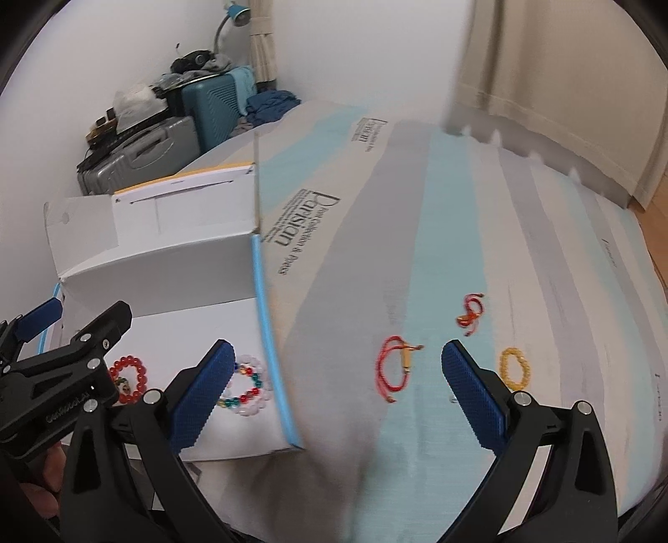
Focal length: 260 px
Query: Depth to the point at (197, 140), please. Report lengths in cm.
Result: Close to 76.4 cm.
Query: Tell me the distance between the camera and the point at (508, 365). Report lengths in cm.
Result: Close to 30.6 cm.
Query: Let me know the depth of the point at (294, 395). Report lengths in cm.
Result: I'd say 27.6 cm.
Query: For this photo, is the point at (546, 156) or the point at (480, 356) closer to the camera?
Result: The point at (480, 356), it seems.
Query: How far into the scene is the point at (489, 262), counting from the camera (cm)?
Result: I'd say 45.8 cm.
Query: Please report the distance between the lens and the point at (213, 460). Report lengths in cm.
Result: The depth is 20.8 cm.
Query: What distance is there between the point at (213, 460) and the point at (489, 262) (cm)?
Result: The distance is about 56.4 cm.
